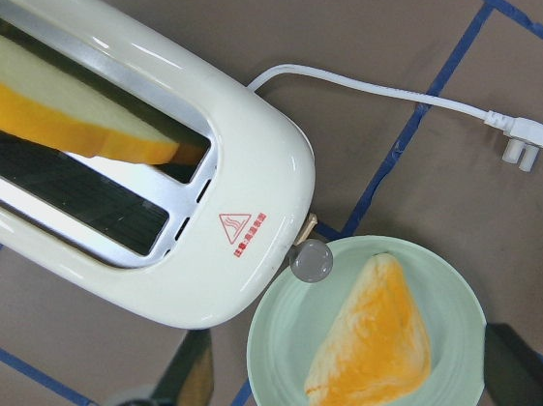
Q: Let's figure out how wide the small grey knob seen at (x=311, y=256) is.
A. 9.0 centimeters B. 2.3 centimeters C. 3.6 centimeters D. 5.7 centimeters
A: B. 2.3 centimeters
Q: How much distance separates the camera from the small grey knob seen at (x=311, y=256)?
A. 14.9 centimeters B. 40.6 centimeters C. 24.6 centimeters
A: C. 24.6 centimeters
